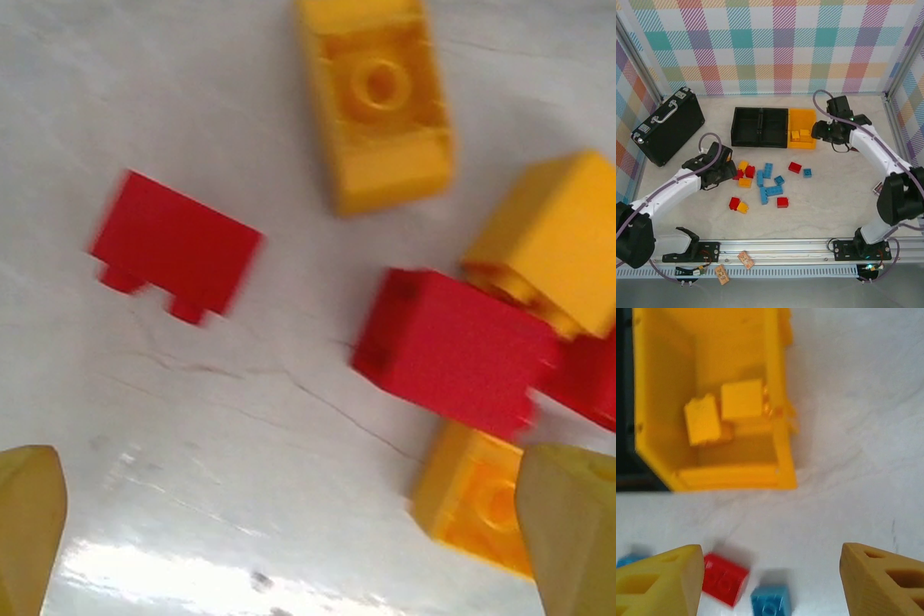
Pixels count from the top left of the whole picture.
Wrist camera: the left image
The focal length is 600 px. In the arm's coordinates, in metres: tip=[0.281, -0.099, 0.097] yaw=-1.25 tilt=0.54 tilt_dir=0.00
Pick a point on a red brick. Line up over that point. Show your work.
Red brick: pixel (455, 349)
Where the gripper would land: (236, 389)
Error right in the picture ≈ 0.050 m
Error up in the picture ≈ 0.014 m
Picture right, in the arm's axes = (cos(yaw), sin(yaw)) = (cos(-1.25), sin(-1.25)) = (0.315, -0.949)
Picture up, in the arm's axes = (-sin(yaw), cos(yaw)) = (0.949, 0.315)
Move = error right × picture right + error up × picture up = 0.050 × (0.315, -0.949) + 0.014 × (0.949, 0.315) = (0.029, -0.043) m
New position = tip + move = (0.281, -0.099) + (0.029, -0.043) = (0.310, -0.142) m
Distance to move = √(0.029² + (-0.043)²) = 0.052 m
Lined up before moving (within 0.02 m)? 0.052 ≥ 0.02, so no
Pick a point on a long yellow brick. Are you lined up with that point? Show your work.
Long yellow brick: pixel (378, 94)
Where the gripper would land: (236, 389)
Error right in the picture ≈ 0.036 m
Error up in the picture ≈ 0.081 m
Picture right, in the arm's axes = (cos(yaw), sin(yaw)) = (cos(-1.25), sin(-1.25)) = (0.315, -0.949)
Picture up, in the arm's axes = (-sin(yaw), cos(yaw)) = (0.949, 0.315)
Move = error right × picture right + error up × picture up = 0.036 × (0.315, -0.949) + 0.081 × (0.949, 0.315) = (0.088, -0.009) m
New position = tip + move = (0.281, -0.099) + (0.088, -0.009) = (0.369, -0.108) m
Distance to move = √(0.088² + (-0.009)²) = 0.088 m
Lined up (within 0.02 m)? 0.088 ≥ 0.02, so no
